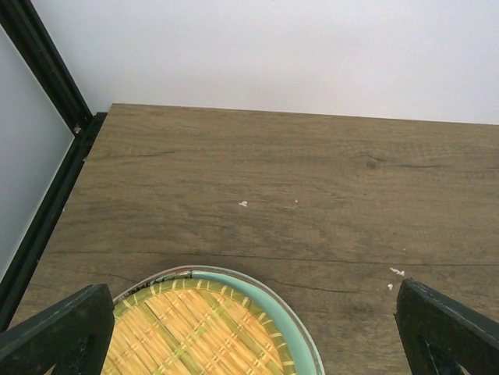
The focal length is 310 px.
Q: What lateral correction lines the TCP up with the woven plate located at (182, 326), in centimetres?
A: Maybe 6.0 cm to the left.
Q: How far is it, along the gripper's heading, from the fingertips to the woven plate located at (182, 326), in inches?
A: The woven plate located at (182, 326): 4.4 in.
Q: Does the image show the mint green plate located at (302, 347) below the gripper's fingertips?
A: Yes.
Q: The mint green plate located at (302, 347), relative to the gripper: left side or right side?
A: My answer: right.
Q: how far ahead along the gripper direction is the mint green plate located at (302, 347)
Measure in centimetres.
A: Approx. 9.7 cm.
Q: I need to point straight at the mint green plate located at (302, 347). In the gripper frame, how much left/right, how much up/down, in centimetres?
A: It's 3.9 cm to the right and 14.6 cm down in the gripper's frame.
